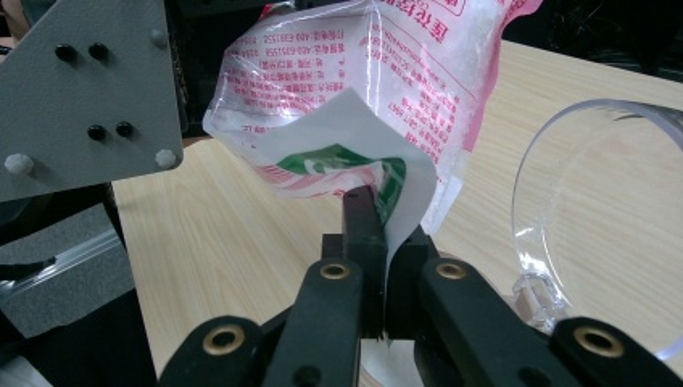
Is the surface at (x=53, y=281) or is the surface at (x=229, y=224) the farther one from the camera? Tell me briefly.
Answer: The surface at (x=53, y=281), it's more distant.
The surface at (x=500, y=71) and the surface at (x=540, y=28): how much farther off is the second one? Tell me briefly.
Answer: 35.8 inches farther.
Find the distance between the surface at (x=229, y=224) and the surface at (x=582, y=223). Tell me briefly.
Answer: About 12.4 inches, straight-line.
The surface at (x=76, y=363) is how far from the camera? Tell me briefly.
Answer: Depth: 13.5 inches.
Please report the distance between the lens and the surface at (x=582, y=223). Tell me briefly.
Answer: Its depth is about 11.2 inches.
